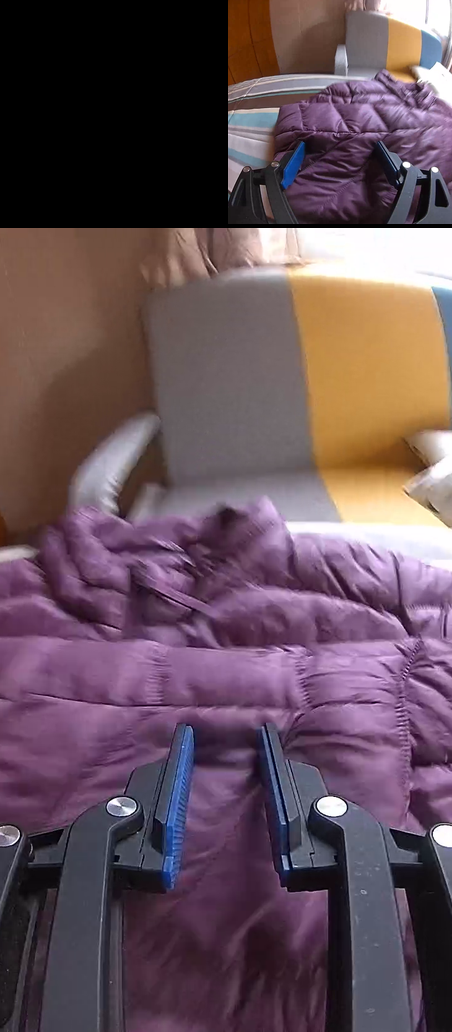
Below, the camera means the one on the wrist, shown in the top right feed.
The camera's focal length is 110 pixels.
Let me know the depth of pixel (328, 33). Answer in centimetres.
98.5 cm.

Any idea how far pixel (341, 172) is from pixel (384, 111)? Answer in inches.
4.0 in.

